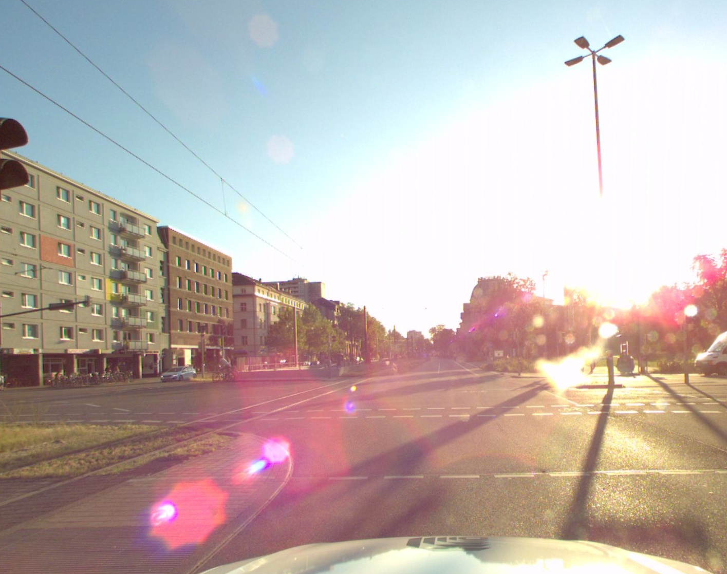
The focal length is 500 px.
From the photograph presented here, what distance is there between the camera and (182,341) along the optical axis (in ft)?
252

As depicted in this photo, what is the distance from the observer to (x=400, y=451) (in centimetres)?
765

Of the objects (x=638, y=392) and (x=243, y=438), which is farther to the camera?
(x=638, y=392)

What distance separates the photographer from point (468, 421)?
1088 centimetres

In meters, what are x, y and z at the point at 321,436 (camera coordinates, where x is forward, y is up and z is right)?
(9.56, -2.85, -0.74)

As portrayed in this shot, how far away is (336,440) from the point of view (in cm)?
902

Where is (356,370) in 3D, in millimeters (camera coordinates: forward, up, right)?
(42461, -7094, -328)

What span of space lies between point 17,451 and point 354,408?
7.72 metres

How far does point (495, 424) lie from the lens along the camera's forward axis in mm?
10194

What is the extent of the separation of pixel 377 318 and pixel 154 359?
3312 cm

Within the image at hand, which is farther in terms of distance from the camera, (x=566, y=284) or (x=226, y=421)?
(x=566, y=284)

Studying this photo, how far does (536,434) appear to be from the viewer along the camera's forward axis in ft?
28.3

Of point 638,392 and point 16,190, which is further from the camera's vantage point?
point 638,392

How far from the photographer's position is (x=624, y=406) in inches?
481

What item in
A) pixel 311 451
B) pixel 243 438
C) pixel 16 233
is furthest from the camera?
pixel 16 233

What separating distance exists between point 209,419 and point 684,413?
12128 mm

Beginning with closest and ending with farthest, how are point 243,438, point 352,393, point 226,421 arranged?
point 243,438
point 226,421
point 352,393

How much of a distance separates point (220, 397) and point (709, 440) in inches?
732

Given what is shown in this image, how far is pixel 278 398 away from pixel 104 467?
12.8 m

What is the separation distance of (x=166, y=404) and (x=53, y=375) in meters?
45.2

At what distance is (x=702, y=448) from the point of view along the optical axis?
6.71 meters

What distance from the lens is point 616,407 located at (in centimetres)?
1210

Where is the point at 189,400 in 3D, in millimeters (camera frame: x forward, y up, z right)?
(20729, -4530, -6731)
